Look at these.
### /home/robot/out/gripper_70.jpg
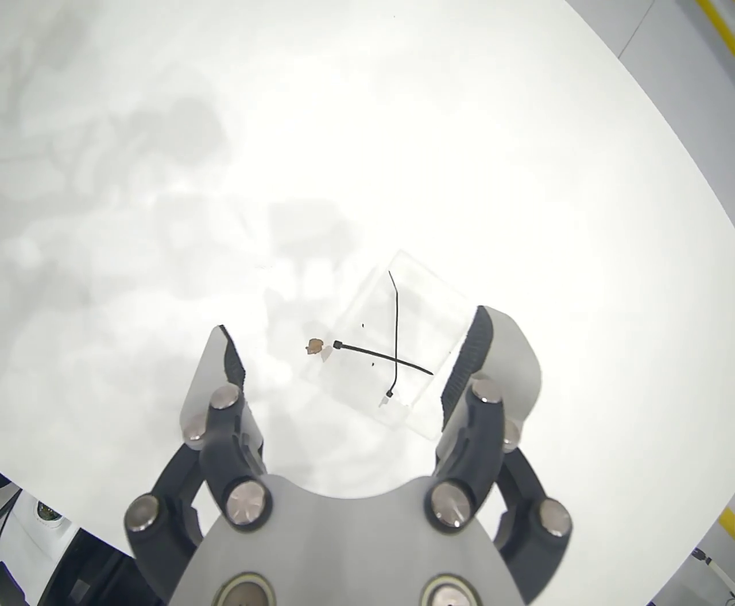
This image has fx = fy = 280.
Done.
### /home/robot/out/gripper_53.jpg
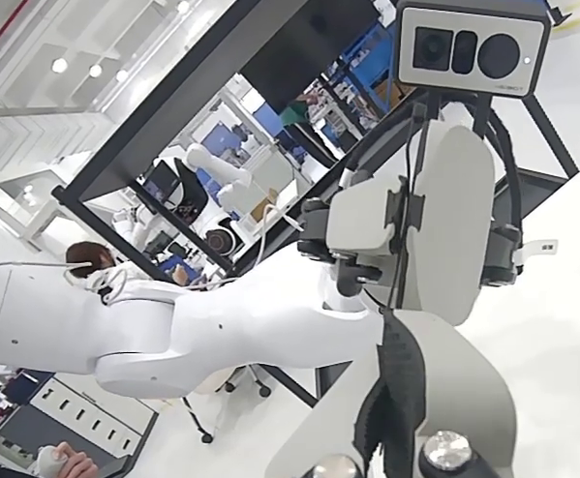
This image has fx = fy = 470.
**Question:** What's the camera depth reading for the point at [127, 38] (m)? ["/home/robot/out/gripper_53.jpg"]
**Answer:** 5.361

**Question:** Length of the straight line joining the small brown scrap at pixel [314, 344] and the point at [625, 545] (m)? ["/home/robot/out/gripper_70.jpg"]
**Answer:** 0.415

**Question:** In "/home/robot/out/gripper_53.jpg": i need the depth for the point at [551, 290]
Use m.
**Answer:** 0.432

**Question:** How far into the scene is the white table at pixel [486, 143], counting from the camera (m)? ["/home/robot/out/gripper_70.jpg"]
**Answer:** 0.215

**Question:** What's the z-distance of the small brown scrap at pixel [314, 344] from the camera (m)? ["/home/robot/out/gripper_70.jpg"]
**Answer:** 0.216

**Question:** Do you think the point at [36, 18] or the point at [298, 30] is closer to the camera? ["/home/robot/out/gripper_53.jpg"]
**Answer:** point at [298, 30]

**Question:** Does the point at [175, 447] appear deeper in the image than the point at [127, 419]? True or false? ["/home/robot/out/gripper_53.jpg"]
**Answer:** False.

